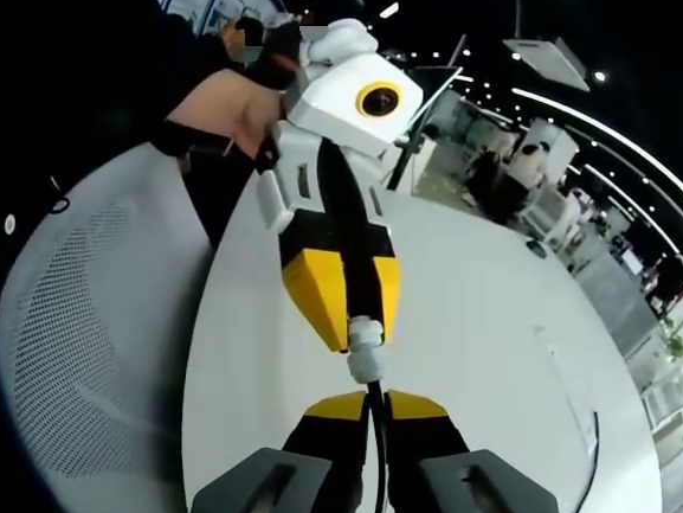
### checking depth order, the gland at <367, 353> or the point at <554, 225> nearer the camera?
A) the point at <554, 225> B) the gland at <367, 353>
B) the gland at <367, 353>

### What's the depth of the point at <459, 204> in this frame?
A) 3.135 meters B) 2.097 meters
A) 3.135 meters

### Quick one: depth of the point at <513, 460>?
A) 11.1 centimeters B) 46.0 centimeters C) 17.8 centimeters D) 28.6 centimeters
C) 17.8 centimeters

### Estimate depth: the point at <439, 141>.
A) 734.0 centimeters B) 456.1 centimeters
B) 456.1 centimeters

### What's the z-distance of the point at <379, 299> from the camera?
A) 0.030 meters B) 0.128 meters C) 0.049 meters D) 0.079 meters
B) 0.128 meters

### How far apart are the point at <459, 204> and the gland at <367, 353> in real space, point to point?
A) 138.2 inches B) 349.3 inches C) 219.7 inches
A) 138.2 inches

